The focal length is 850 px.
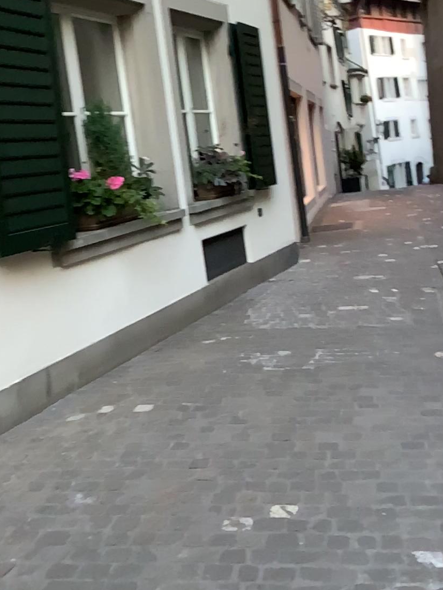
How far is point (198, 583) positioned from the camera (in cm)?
270

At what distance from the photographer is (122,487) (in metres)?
3.46

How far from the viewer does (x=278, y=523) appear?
3.06 metres

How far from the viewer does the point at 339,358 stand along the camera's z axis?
16.4ft

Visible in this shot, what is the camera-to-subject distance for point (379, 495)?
3215mm

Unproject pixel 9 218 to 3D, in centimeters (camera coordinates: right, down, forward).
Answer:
(-111, -40, 444)

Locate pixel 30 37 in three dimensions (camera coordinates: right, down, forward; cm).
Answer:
(-104, -140, 456)

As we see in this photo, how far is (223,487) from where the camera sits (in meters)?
3.39

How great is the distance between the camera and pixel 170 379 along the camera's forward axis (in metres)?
4.88

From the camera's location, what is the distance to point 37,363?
4721 mm

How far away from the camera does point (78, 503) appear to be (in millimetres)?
3338
